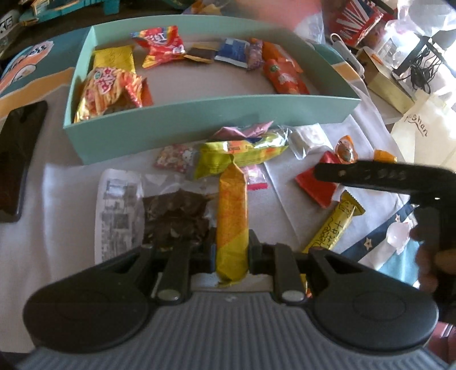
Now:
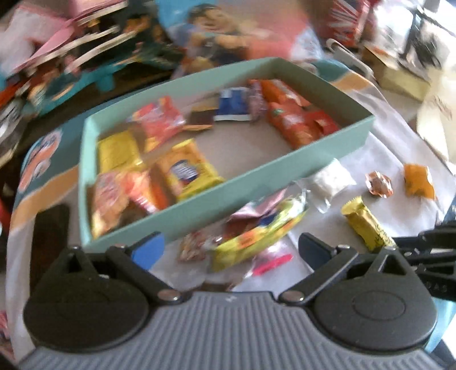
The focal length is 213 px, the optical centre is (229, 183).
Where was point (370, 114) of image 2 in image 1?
[355, 95]
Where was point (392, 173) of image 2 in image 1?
[362, 151]
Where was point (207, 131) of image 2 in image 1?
[205, 65]
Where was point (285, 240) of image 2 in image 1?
[263, 170]
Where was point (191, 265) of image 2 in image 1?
[167, 173]
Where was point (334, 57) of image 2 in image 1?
[332, 47]
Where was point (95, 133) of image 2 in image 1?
[94, 42]
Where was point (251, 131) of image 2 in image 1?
[247, 77]
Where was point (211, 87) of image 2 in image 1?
[216, 33]
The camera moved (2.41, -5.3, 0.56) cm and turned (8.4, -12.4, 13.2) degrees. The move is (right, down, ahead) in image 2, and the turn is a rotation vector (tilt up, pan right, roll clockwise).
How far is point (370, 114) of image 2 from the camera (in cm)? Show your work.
In image 1: (355, 95)
Lens distortion: too large to triangulate
Depth ≈ 24.3 cm
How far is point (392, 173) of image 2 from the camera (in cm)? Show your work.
In image 1: (362, 151)
Lens distortion: too large to triangulate
Depth ≈ 24.9 cm
